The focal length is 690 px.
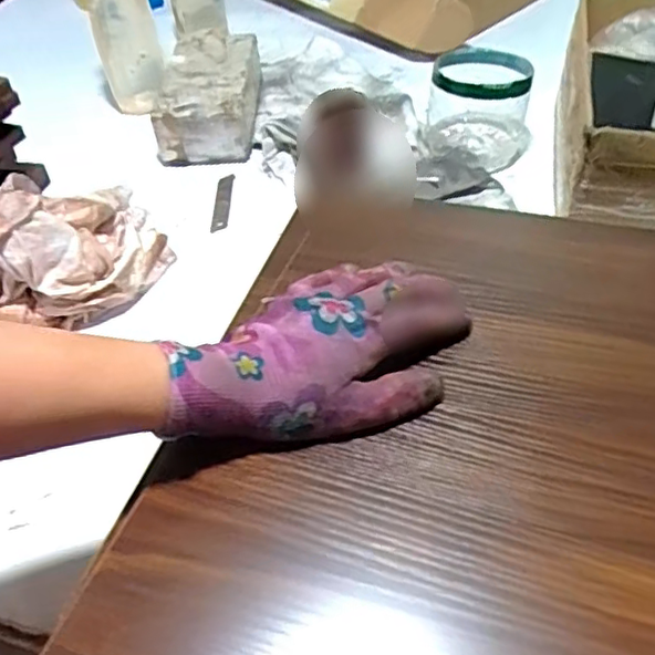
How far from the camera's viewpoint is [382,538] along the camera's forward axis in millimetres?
329

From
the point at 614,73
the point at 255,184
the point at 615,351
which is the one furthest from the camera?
the point at 255,184

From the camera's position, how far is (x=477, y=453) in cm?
36.0

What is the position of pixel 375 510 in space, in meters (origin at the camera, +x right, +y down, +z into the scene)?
(0.024, 0.090, 0.339)

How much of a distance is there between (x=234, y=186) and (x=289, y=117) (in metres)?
0.113

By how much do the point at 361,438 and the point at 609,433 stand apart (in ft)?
0.431

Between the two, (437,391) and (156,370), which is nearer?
(156,370)

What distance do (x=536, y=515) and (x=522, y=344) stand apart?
0.114m

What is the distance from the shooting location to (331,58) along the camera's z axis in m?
0.898

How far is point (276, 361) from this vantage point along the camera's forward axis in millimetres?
357

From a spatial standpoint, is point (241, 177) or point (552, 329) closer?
point (552, 329)

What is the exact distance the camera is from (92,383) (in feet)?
1.009

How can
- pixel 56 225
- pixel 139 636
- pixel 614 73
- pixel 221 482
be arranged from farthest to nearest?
1. pixel 614 73
2. pixel 56 225
3. pixel 221 482
4. pixel 139 636

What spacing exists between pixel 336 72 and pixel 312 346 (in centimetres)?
65.5

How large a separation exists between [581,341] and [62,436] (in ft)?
0.964

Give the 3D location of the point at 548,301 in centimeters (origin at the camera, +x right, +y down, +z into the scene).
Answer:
(14.1, -1.7, 44.0)

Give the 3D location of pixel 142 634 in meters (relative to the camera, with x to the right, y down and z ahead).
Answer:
(-0.081, 0.135, 0.303)

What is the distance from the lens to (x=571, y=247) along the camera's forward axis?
48.7 centimetres

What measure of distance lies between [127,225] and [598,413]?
0.479m

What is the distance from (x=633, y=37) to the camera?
714mm

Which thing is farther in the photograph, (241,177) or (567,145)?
(241,177)

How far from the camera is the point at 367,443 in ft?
1.214

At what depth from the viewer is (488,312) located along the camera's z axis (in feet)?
1.423
